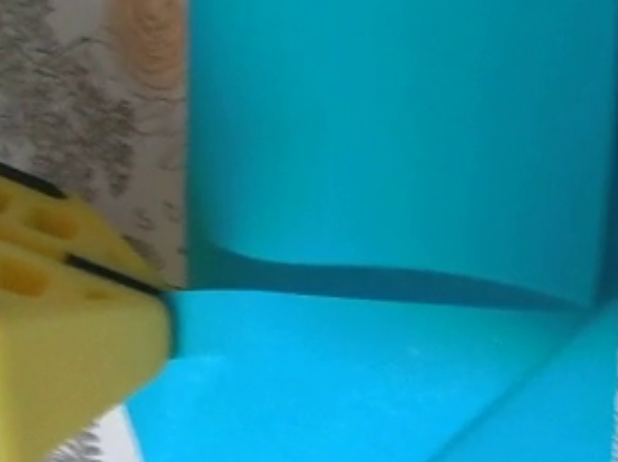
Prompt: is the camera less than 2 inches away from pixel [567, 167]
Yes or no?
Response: No.

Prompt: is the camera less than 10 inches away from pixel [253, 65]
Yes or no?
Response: Yes.

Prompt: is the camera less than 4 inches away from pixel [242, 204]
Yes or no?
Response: No.

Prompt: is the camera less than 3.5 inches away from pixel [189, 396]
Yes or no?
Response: No.

